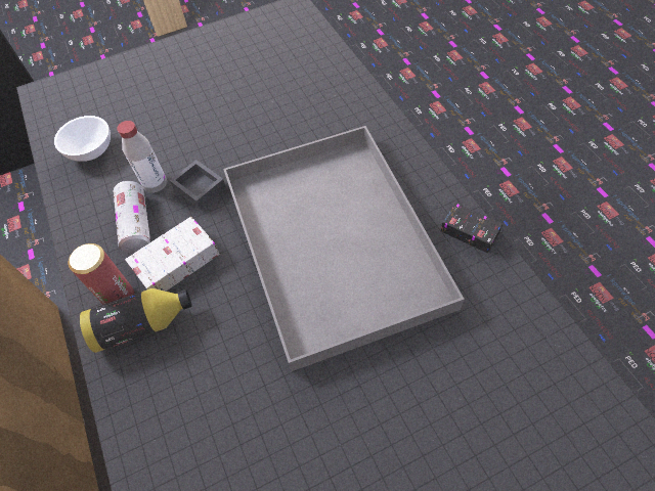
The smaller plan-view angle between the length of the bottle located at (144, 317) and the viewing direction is 75 deg.
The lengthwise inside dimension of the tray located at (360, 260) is 396mm.
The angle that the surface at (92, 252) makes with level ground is 1 deg.
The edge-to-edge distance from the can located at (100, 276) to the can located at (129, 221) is 53mm.
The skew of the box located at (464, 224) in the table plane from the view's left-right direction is 33 deg.
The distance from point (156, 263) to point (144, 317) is 110mm.
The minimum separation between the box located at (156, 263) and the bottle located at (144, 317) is 6mm.
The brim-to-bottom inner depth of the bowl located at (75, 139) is 43mm.
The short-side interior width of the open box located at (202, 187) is 52mm.
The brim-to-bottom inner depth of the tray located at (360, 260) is 34mm.
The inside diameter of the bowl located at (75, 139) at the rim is 98mm.
